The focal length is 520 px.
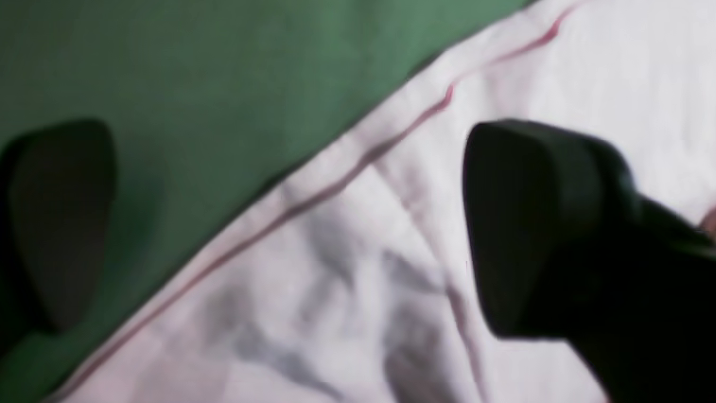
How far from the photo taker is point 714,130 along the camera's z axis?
1.225 feet

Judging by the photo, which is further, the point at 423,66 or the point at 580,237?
the point at 423,66

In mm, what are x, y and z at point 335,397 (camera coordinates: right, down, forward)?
(-10, 81, 215)

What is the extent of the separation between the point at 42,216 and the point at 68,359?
0.103m

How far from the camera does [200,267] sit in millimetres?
171

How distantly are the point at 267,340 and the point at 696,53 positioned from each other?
318 millimetres

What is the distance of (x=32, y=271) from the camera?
66 millimetres

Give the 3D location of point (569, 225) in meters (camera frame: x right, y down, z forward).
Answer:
(0.027, 0.003, 0.070)

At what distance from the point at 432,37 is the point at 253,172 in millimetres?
97

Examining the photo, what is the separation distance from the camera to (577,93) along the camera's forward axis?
0.912 ft

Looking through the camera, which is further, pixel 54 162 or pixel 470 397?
pixel 470 397

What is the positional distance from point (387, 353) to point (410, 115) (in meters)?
0.100

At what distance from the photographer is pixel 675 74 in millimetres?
331

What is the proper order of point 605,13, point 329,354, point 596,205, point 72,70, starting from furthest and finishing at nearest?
point 605,13
point 329,354
point 72,70
point 596,205

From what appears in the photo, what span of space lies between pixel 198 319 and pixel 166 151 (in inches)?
2.30

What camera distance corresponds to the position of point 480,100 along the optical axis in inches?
8.97

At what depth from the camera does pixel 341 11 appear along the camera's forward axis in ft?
0.614

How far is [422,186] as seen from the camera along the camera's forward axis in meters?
0.206

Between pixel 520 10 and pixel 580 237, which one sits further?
pixel 520 10

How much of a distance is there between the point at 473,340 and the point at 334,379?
0.062m

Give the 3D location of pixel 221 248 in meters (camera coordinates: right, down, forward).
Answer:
(-0.047, 0.016, 0.174)

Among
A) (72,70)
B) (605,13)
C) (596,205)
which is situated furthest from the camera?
(605,13)

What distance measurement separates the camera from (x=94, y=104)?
14.1cm
